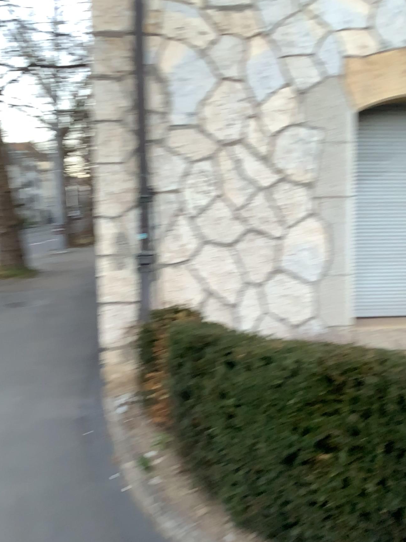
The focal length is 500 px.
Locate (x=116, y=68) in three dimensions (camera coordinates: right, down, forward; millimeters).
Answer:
(-671, -1566, 3885)

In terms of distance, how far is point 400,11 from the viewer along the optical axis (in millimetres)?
4200

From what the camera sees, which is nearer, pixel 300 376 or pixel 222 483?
pixel 300 376

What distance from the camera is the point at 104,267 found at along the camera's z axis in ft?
13.1

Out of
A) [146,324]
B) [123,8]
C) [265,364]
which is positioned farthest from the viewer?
[123,8]

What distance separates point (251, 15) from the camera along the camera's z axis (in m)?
4.05

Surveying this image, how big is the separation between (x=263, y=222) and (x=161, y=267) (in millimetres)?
934

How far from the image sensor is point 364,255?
475 centimetres

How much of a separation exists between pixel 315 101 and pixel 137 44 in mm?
1526

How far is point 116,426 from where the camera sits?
3435 mm

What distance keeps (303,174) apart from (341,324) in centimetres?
135

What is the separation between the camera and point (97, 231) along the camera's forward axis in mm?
4008

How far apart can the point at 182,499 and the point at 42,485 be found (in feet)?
3.04

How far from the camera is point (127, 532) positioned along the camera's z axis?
2377mm

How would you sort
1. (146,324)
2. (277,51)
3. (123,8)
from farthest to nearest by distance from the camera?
1. (277,51)
2. (123,8)
3. (146,324)

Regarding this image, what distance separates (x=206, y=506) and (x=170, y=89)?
3071 mm

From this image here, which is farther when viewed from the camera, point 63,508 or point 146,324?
point 146,324

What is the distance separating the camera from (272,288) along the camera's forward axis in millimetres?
4246

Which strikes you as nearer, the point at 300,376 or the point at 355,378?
the point at 355,378

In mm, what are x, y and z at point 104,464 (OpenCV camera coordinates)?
(-610, 1193, 3082)

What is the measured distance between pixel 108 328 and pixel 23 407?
1.01m

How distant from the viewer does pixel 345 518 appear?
1786 millimetres

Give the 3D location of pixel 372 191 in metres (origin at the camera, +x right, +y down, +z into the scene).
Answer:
(1.58, -0.75, 4.69)
